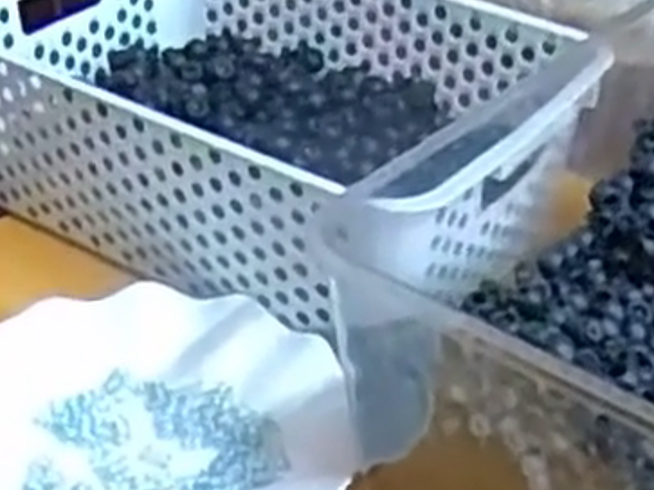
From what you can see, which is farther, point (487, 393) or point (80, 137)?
point (80, 137)

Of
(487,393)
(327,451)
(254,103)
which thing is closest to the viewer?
(487,393)

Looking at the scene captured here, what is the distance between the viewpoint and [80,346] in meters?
0.598

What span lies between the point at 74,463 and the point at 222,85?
0.277 metres

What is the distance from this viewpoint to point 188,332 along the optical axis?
0.609 m

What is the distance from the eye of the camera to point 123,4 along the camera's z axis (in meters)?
0.785

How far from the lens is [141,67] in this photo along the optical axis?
77.5 cm

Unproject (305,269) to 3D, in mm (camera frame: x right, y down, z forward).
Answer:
(-10, 11, 583)

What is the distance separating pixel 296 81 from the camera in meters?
0.740

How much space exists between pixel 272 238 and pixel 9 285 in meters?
0.163

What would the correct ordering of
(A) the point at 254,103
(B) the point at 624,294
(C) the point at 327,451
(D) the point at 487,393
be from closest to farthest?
(D) the point at 487,393 < (C) the point at 327,451 < (B) the point at 624,294 < (A) the point at 254,103

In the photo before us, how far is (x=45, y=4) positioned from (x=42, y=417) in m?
0.278

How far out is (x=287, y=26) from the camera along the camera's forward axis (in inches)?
30.63

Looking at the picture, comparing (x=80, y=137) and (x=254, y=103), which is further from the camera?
(x=254, y=103)

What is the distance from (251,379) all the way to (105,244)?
5.21 inches

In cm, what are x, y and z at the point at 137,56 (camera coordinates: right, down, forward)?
(-11.5, -11.5, 78.7)

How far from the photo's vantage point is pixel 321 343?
595mm

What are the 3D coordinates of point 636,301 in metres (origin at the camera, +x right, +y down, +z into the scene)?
(0.146, 0.027, 0.607)

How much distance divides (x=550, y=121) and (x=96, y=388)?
0.790 ft

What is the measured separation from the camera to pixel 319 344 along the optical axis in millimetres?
595

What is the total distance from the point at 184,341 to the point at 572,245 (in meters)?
0.191

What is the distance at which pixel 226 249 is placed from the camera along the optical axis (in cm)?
60.8
